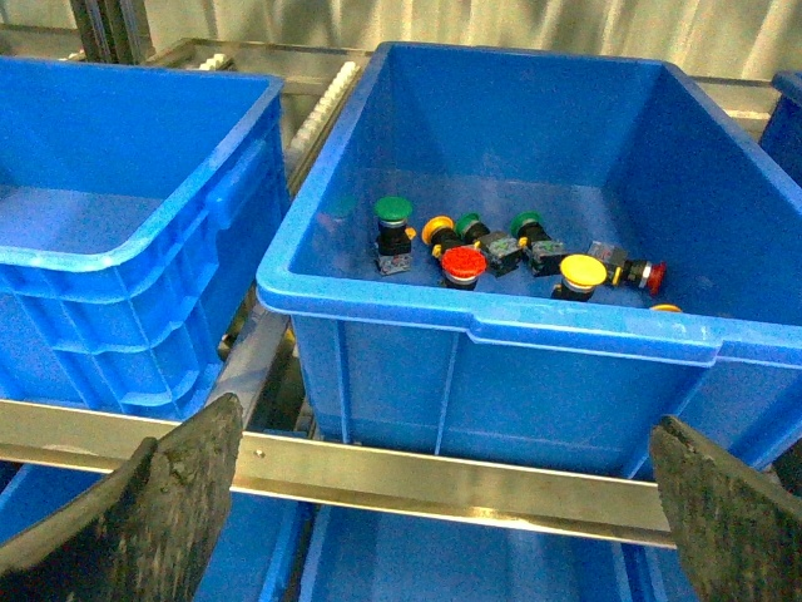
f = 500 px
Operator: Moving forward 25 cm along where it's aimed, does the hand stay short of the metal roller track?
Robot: nope
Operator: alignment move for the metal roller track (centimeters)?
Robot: 1.0 cm left, 19.1 cm down
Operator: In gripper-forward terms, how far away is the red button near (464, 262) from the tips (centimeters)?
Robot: 37.9 cm
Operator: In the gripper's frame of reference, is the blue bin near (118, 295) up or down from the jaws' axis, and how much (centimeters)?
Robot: 7.2 cm down
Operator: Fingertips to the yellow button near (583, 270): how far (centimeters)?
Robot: 42.1 cm
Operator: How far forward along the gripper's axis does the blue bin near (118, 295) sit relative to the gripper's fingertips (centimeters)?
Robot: 18.4 cm
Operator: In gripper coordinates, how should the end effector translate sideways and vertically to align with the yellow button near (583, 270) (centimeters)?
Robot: 16.8 cm right, 14.0 cm down
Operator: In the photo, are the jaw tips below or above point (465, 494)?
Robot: above
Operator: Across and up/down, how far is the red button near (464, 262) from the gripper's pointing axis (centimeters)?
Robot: 5.4 cm right, 14.1 cm down
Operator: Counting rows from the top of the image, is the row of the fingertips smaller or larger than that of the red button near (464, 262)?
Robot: larger
